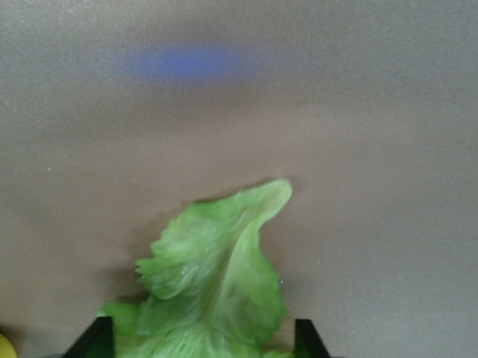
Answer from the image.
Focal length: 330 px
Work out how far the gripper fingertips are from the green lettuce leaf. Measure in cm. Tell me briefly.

Around 2.3 centimeters, I'd say.

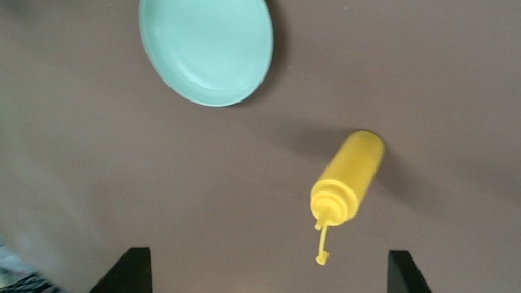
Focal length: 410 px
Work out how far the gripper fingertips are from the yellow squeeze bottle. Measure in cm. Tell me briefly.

Around 22.2 centimeters, I'd say.

